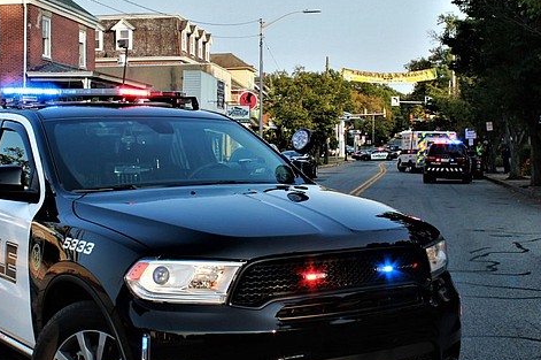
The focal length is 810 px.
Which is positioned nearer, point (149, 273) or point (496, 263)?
point (149, 273)

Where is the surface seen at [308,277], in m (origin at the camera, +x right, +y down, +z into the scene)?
(0.16, 0.42, 3.52)

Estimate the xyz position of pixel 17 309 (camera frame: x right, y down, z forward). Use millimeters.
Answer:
(-1387, 712, 4477)

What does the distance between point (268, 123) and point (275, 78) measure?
9820mm

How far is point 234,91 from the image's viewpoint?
6530cm

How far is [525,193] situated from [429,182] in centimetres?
779

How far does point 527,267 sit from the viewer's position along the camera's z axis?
1034cm

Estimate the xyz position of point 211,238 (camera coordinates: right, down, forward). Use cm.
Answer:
(-25, 25, 351)

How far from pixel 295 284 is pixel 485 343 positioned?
326 centimetres

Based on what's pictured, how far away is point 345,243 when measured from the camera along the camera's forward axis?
364cm

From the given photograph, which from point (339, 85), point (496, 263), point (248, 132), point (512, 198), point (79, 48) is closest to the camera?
point (248, 132)

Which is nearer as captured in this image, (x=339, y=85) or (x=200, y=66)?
(x=200, y=66)

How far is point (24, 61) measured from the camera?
3414 centimetres

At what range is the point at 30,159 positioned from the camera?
4.70 meters

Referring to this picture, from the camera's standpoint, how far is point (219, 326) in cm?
337

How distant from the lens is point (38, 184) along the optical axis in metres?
4.48

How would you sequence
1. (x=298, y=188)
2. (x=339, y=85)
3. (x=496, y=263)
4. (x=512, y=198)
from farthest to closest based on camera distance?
1. (x=339, y=85)
2. (x=512, y=198)
3. (x=496, y=263)
4. (x=298, y=188)

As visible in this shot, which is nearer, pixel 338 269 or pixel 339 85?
pixel 338 269

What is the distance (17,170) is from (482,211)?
16483 millimetres

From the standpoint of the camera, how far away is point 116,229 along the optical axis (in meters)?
3.74

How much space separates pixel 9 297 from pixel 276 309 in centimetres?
189

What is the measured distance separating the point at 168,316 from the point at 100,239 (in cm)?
58

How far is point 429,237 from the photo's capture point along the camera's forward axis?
13.5ft
